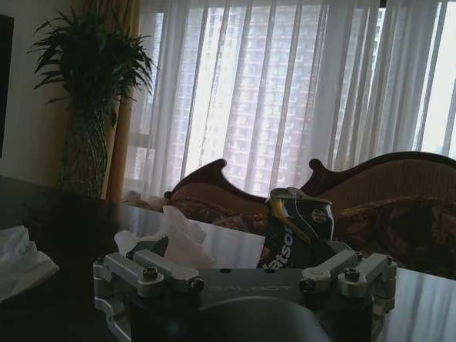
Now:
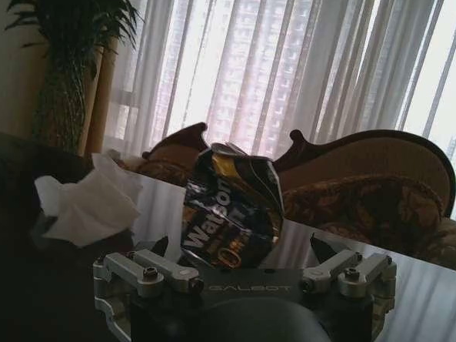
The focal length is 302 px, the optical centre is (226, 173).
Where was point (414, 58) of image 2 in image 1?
[422, 79]
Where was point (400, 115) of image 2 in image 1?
[415, 137]
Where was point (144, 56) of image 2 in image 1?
[158, 100]
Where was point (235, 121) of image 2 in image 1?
[251, 154]
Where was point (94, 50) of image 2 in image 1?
[113, 99]
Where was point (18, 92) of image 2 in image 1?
[43, 143]
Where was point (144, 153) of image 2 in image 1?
[166, 193]
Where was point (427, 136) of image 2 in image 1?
[447, 154]
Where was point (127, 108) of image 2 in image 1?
[144, 150]
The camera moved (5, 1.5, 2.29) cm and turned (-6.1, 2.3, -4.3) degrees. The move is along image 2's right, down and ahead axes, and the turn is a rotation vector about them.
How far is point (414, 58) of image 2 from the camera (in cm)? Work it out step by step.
Same point in image 1: (422, 79)
Lens distortion: small
Without the rotation = (422, 79) rotated by (6.1, -2.3, 4.3) degrees = (420, 60)
Disparity in x = 420 - 414 = 6 px, too small to triangulate
Estimated depth ~ 191.4 cm
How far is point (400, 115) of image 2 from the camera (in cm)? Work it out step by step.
Same point in image 1: (415, 137)
Lens distortion: small
Without the rotation = (415, 137) rotated by (6.1, -2.3, 4.3) degrees = (405, 119)
Disparity in x = 405 - 400 = 5 px, too small to triangulate
Estimated depth ~ 195.7 cm
